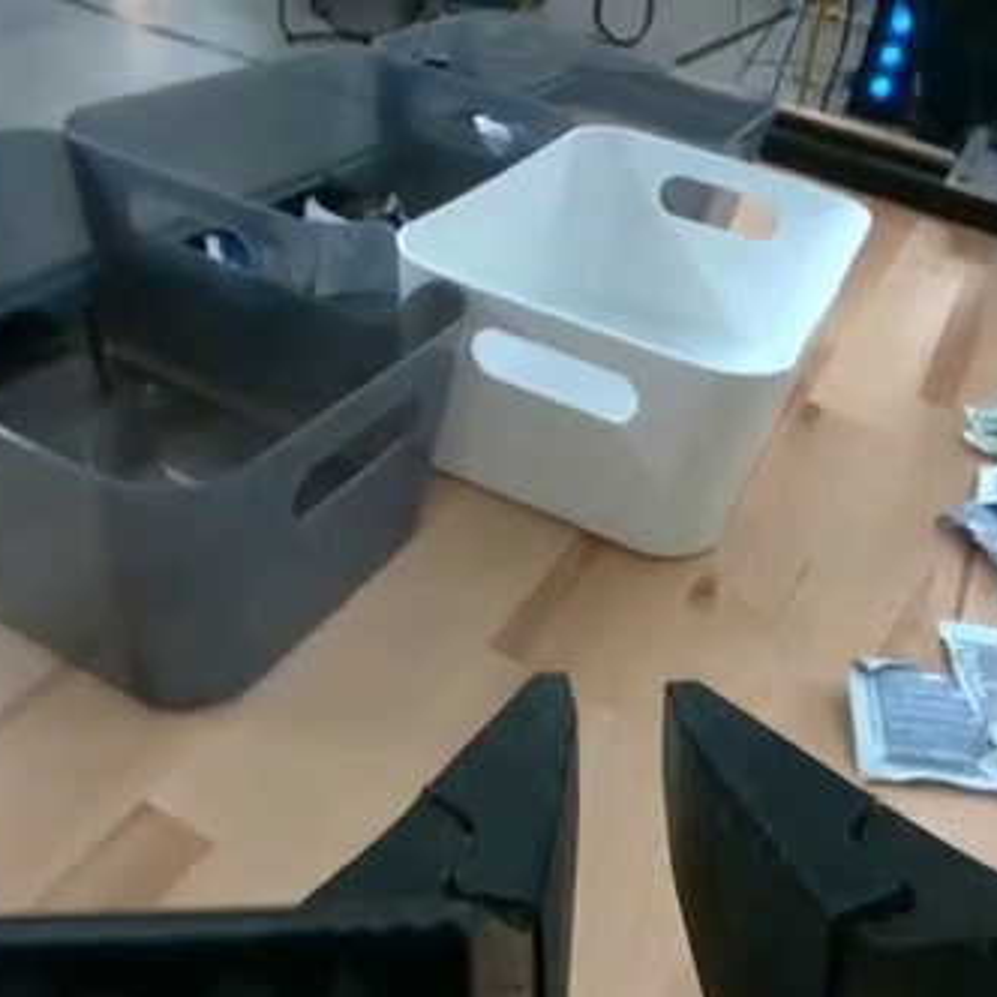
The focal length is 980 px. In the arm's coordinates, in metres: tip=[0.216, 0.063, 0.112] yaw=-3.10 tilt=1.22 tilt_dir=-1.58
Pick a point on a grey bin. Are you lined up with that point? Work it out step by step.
Grey bin: pixel (22, 391)
Going straight down, the gripper lands: below the picture
Offset right in the picture ≈ -0.194 m
Offset up in the picture ≈ 0.252 m
Picture right, in the arm's axes = (cos(yaw), sin(yaw)) = (cos(-3.10), sin(-3.10)) = (-0.999, -0.042)
Picture up, in the arm's axes = (-sin(yaw), cos(yaw)) = (0.042, -0.999)
Move = offset right × picture right + offset up × picture up = -0.194 × (-0.999, -0.042) + 0.252 × (0.042, -0.999) = (0.204, -0.244) m
New position = tip + move = (0.216, 0.063) + (0.204, -0.244) = (0.420, -0.181) m
Length of the move = √(0.204² + (-0.244)²) = 0.318 m
Lined up (within 0.02 m)? 0.318 ≥ 0.02, so no
